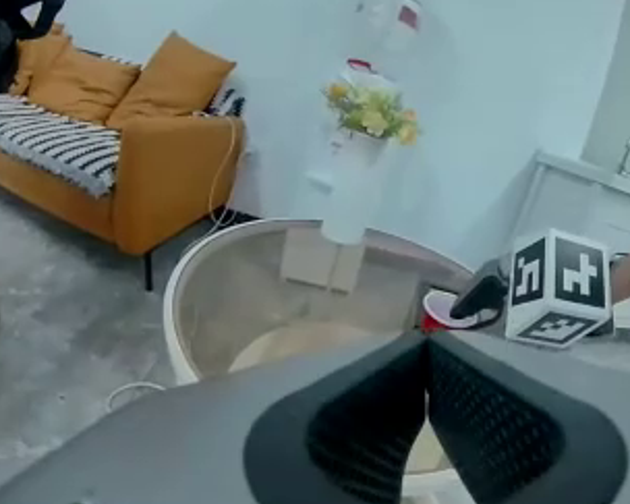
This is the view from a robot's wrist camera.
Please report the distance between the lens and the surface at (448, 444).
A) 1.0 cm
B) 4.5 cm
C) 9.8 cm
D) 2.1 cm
C
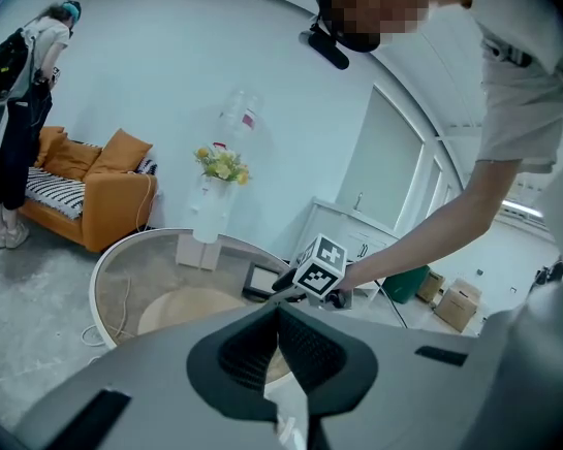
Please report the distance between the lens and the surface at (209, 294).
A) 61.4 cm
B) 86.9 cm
A
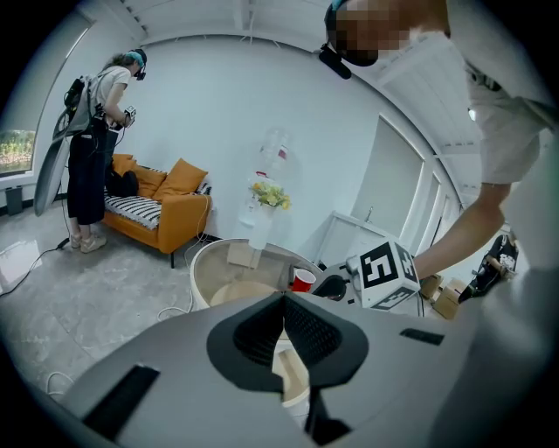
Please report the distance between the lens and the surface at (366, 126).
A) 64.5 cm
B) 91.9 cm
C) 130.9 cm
C
